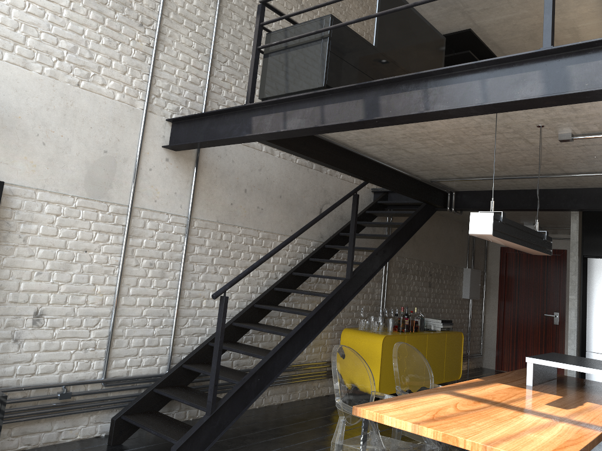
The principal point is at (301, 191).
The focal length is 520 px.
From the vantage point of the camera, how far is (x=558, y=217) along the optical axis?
724cm

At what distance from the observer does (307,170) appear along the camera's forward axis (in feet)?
18.9

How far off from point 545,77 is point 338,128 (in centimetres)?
122

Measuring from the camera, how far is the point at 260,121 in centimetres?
370

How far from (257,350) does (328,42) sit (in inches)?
96.9

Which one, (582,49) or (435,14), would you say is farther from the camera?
(435,14)

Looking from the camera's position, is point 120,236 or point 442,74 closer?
point 442,74

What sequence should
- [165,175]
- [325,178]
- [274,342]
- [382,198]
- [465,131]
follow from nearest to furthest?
1. [465,131]
2. [165,175]
3. [274,342]
4. [325,178]
5. [382,198]

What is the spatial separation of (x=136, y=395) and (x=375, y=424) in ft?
7.30

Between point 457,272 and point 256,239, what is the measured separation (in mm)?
4806

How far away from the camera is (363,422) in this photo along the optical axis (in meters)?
2.55

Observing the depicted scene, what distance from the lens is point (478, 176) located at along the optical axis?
5.19 m

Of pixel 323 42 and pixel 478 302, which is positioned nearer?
pixel 323 42

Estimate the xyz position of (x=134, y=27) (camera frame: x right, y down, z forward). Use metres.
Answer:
(-1.33, -1.31, 4.15)

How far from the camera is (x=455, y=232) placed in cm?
874

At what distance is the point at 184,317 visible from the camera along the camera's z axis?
4.47m

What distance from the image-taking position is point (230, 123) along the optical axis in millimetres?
3910

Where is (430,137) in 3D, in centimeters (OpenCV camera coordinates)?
(100, -42, 400)

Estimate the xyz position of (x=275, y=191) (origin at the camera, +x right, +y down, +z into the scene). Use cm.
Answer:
(-26, 0, 536)

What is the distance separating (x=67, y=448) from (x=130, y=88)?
104 inches

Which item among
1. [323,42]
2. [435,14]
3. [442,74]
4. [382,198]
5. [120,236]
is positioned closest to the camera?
[442,74]

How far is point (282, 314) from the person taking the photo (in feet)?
17.7

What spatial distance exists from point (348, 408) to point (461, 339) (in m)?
5.01
